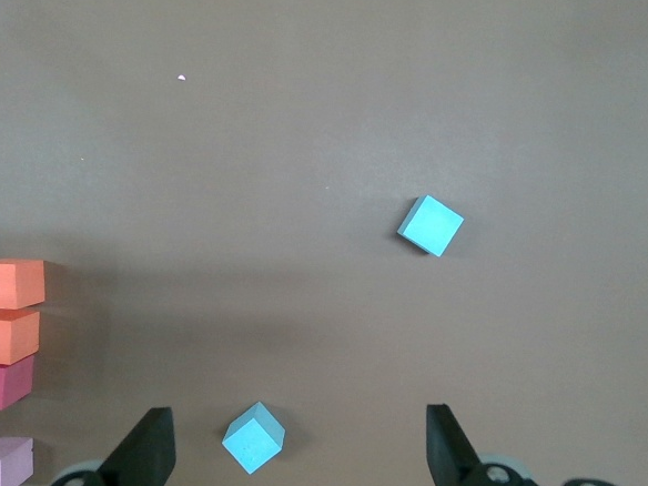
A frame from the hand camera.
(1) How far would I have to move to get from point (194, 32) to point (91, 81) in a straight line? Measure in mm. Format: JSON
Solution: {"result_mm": 164}
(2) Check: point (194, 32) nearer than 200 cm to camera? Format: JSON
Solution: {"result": true}
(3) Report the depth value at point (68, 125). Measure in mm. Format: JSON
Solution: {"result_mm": 625}
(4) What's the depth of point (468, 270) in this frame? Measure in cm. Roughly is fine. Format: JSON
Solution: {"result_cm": 62}
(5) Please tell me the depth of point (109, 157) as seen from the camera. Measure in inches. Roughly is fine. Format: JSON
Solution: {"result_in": 25}
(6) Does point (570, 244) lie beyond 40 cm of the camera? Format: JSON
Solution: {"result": true}
